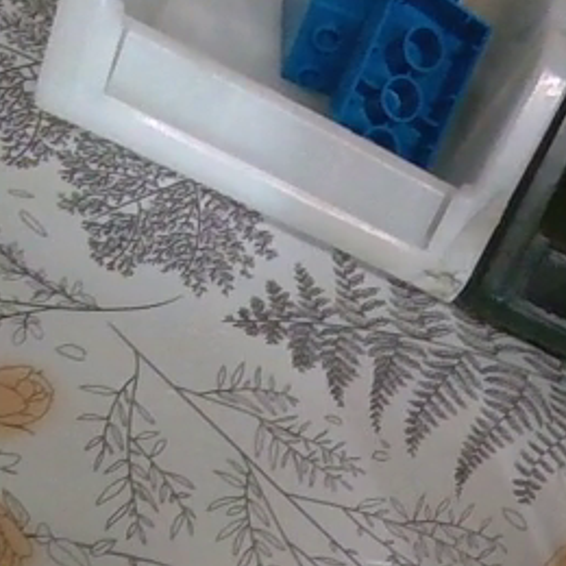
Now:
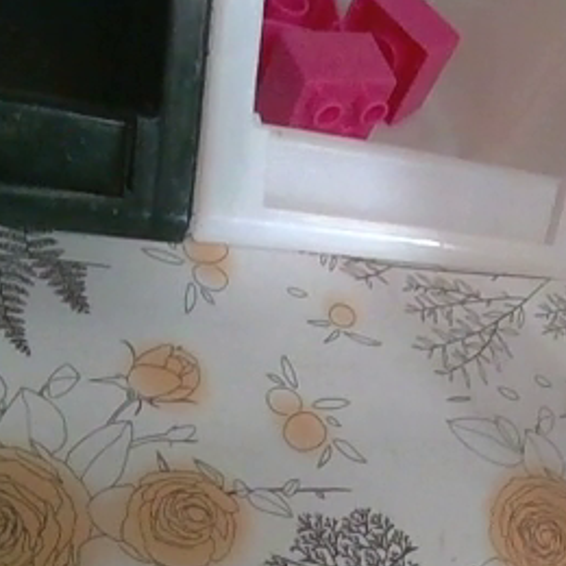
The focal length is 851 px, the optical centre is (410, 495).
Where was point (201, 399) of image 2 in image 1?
out of view
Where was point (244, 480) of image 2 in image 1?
out of view
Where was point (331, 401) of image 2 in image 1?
out of view
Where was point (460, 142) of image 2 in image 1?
out of view
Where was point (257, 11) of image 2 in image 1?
out of view
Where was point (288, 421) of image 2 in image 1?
out of view
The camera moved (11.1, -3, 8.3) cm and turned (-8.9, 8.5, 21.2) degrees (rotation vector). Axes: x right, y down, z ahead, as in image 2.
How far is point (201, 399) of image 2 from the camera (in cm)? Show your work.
In image 1: out of view, so can't triangulate
Depth ≈ 22.0 cm
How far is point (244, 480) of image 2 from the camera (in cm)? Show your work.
In image 1: out of view, so can't triangulate
Depth ≈ 21.6 cm
